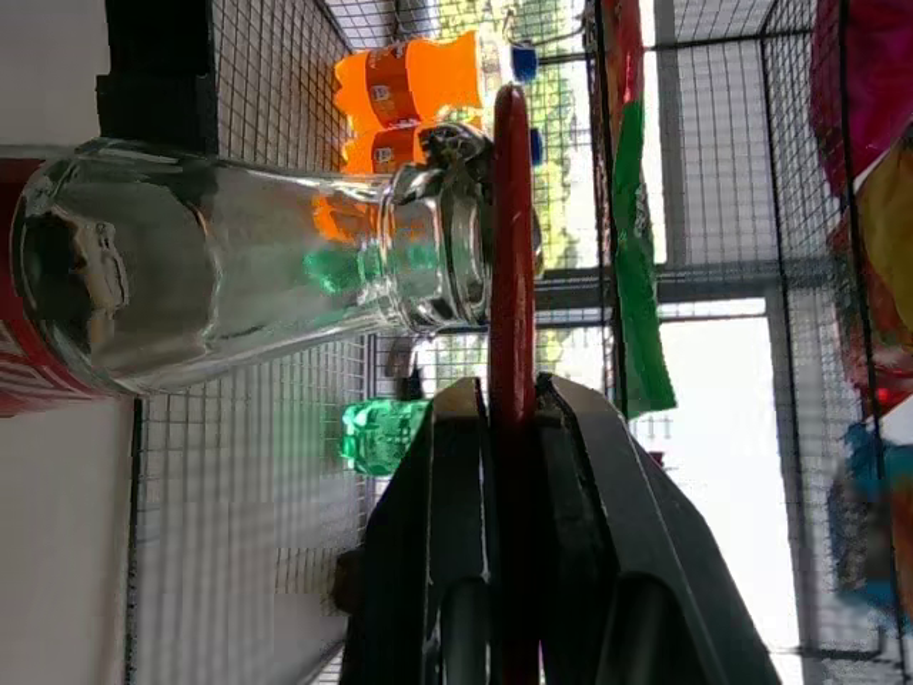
Measured end to end, the bottle located at [401, 84] is approximately 163 mm.
The depth of the bottle located at [401, 84] is 434 mm.
